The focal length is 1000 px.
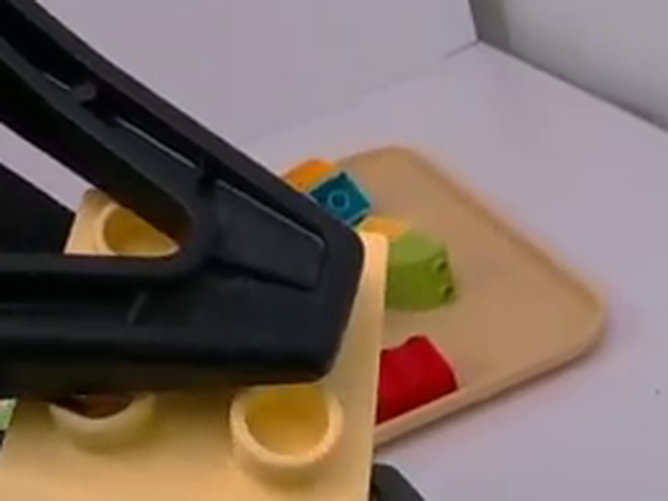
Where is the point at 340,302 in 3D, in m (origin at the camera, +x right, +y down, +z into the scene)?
(0.000, 0.004, 0.086)

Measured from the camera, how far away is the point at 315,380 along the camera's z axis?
89 millimetres

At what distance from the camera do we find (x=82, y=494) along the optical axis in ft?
0.271

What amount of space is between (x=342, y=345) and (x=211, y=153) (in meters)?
0.021

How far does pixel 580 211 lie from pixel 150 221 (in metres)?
0.537

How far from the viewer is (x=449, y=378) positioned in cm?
48.2

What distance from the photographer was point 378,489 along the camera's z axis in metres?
0.089

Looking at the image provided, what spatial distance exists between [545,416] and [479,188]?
0.212 meters

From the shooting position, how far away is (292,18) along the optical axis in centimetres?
77.0

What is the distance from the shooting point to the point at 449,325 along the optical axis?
0.541 meters

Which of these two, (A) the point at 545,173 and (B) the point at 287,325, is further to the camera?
(A) the point at 545,173

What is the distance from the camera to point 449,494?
44.8 cm

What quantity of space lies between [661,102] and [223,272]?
2.139 feet

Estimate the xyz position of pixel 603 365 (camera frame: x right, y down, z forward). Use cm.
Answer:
(12.2, 5.2, 49.3)

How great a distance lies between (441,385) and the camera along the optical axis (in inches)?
18.98

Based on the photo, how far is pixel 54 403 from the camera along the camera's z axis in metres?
0.084

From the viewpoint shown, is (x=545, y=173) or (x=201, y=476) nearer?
(x=201, y=476)

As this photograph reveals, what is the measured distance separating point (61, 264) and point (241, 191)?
0.062ft

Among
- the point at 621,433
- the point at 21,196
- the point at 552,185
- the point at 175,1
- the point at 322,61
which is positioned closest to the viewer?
the point at 21,196

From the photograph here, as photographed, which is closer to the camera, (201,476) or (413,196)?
(201,476)

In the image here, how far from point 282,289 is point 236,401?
10mm

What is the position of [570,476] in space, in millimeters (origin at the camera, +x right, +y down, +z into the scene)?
(95, 93, 442)

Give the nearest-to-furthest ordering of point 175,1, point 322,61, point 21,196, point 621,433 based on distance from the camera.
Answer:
point 21,196 < point 621,433 < point 175,1 < point 322,61
